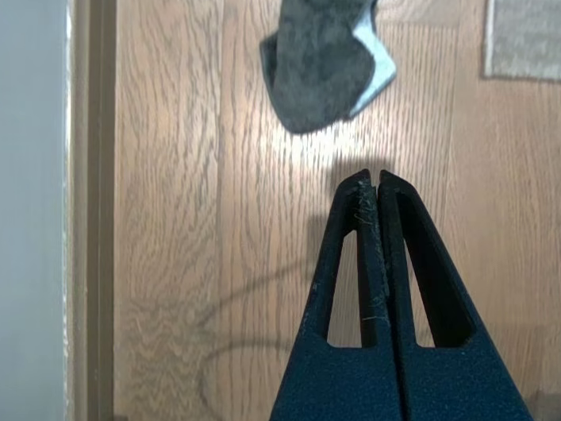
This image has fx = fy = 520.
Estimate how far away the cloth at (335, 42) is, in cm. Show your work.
Actual size ≈ 12.5 cm
Endpoints: (262, 61), (375, 32)
Apparent size = √((375 − 262)² + (61 − 32)²) = 117 px
Depth = focal length × actual size ÷ apparent size = 520 × 12.5 ÷ 117 = 55.6 cm
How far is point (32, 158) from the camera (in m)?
0.449
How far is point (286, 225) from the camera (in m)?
0.587
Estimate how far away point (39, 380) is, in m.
0.487
